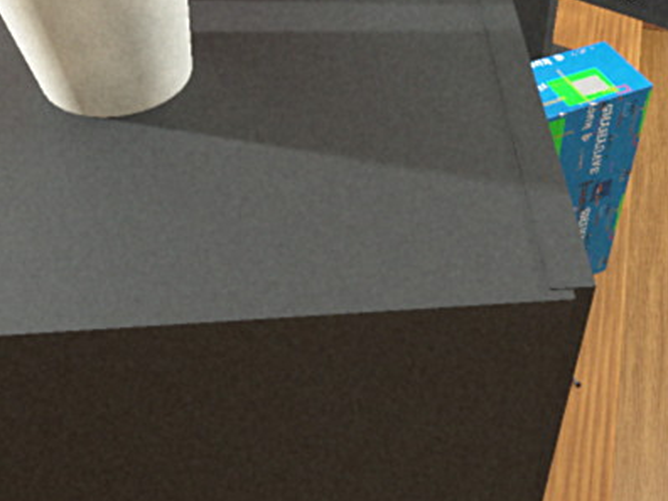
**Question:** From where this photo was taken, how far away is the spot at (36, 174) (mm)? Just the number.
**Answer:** 269

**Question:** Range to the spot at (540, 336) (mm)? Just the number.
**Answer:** 236

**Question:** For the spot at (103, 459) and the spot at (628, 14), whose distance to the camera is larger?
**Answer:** spot at (628, 14)

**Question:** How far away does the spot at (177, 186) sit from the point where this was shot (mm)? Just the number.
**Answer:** 263

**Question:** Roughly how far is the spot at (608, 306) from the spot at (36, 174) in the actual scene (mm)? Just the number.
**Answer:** 596

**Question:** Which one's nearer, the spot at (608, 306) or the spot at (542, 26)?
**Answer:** spot at (608, 306)

